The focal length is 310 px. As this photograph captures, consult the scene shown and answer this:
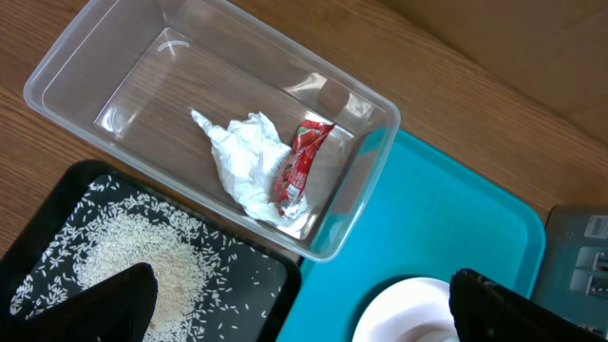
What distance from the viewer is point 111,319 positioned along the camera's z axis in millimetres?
74

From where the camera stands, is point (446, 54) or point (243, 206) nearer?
point (243, 206)

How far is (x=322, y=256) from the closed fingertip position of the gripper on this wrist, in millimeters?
203

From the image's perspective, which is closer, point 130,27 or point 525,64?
point 130,27

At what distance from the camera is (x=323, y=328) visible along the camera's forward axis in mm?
372

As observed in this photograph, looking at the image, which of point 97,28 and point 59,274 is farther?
point 59,274

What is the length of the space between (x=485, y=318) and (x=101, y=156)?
15.61 inches

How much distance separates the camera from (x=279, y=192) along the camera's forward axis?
35.1 cm

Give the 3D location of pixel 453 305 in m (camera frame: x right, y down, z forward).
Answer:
(0.046, 0.041, 0.094)

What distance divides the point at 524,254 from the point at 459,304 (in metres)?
0.451

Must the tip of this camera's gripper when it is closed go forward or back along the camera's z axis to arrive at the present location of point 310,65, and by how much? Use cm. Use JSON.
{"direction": "forward", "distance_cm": 23.1}

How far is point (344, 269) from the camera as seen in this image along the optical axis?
389 millimetres

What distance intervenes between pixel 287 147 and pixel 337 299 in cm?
19.8

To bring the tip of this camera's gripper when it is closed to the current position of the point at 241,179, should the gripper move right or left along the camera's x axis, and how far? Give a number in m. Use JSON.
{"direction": "left", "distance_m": 0.069}

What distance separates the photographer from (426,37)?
0.475 m

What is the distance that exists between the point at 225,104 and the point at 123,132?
123 millimetres

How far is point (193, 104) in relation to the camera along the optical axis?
384 mm

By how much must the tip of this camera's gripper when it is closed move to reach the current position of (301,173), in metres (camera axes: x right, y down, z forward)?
(-0.004, -0.032, 0.261)

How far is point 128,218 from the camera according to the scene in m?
0.347

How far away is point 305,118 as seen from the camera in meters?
0.407

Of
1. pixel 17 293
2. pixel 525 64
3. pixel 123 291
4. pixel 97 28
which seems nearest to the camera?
pixel 123 291

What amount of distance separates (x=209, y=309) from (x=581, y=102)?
0.594 meters

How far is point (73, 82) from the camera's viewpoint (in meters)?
0.299

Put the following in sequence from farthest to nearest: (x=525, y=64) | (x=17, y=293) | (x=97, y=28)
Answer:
(x=525, y=64) → (x=17, y=293) → (x=97, y=28)

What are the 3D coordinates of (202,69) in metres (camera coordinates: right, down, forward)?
(-0.131, -0.131, 0.392)

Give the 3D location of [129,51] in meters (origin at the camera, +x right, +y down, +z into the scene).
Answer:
(-0.203, -0.139, 0.353)

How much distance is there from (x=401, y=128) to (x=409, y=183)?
3.13 inches
